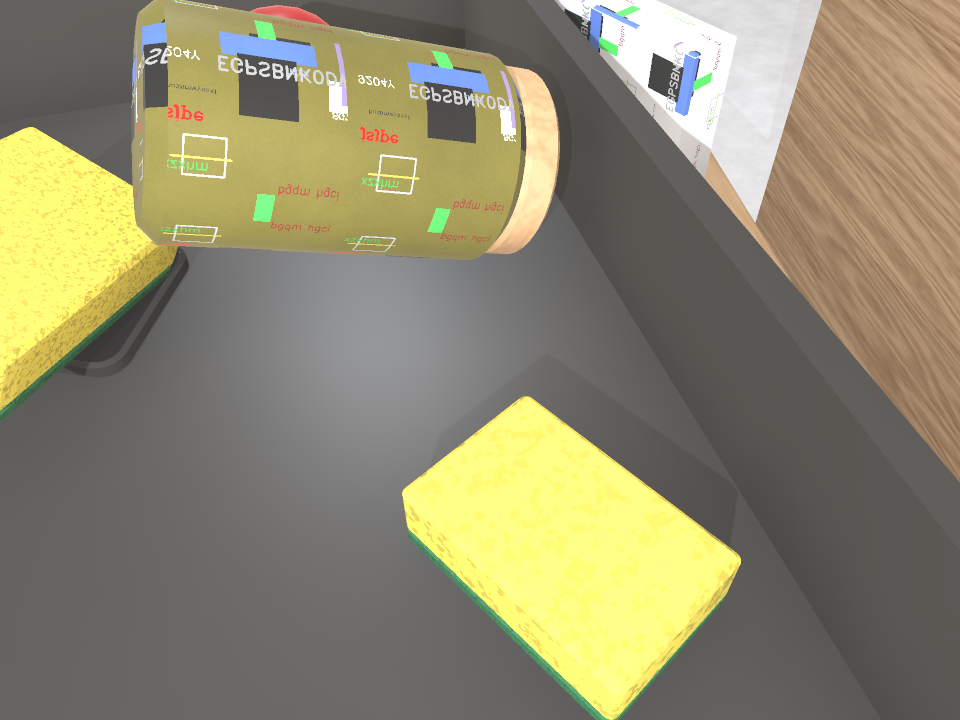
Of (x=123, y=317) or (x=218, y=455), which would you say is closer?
(x=218, y=455)

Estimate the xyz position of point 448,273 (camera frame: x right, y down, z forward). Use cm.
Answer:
(-1.4, -3.7, 35.2)

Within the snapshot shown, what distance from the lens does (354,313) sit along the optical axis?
336mm

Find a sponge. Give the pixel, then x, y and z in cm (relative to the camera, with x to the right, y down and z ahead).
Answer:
(569, 554), at (2.5, 5.5, 23.0)

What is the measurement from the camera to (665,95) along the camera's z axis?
1.174 ft

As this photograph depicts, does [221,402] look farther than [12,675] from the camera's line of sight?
Yes

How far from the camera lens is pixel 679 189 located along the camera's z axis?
0.888 ft

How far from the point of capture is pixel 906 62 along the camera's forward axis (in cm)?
79.6

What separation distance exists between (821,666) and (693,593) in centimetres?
5.0

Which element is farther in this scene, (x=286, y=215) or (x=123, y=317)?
(x=123, y=317)

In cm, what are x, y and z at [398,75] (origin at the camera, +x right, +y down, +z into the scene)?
(-2.8, -9.8, 28.1)

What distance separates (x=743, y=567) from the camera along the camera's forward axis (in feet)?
0.844

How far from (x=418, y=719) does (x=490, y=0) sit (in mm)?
343

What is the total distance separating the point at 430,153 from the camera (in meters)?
0.284

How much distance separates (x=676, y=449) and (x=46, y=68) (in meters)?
0.374

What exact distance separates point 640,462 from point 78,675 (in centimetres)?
18.8

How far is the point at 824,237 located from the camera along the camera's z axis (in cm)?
98.4

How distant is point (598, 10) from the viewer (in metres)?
0.365
